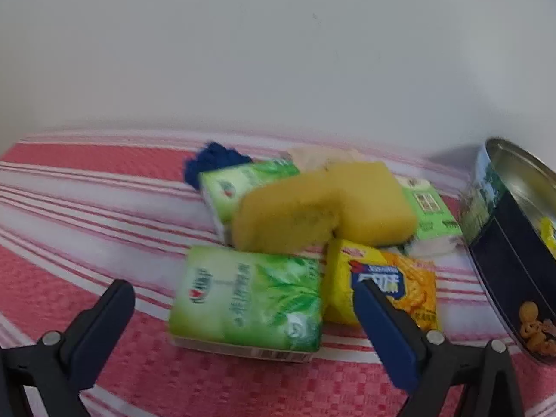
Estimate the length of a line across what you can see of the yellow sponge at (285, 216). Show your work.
True size ≈ 7.1 cm
Edges: (231, 234), (340, 199)
Size in the image = √((340 − 231)² + (234 − 199)²) = 114 px
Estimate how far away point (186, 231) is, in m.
0.196
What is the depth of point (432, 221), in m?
0.169
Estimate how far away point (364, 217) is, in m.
0.157
